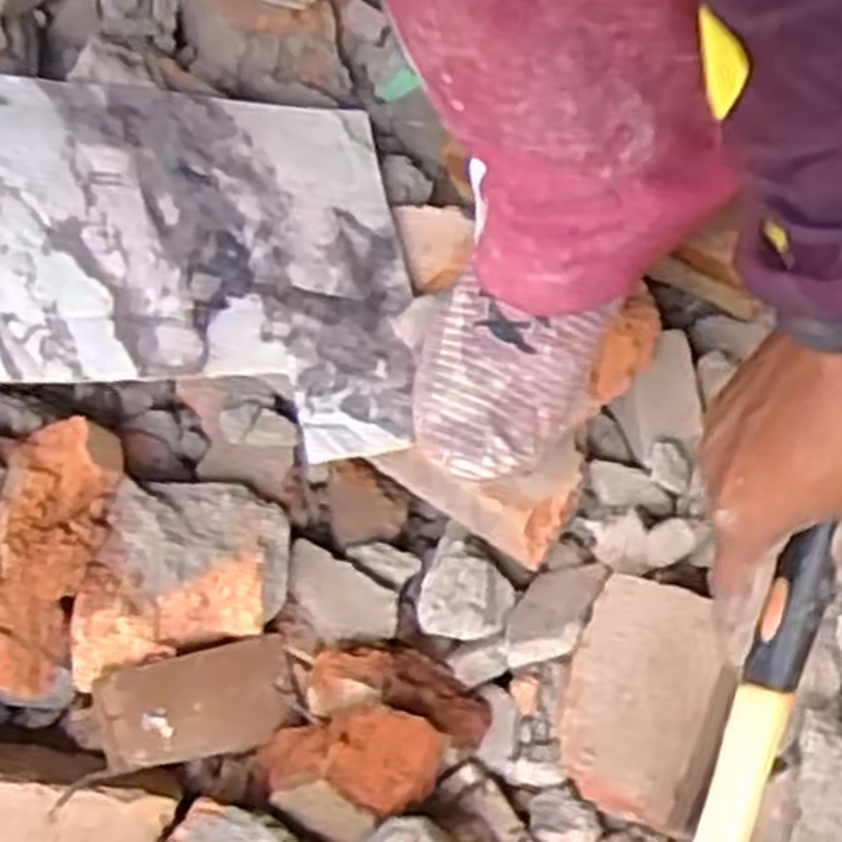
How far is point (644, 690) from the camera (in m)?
0.613
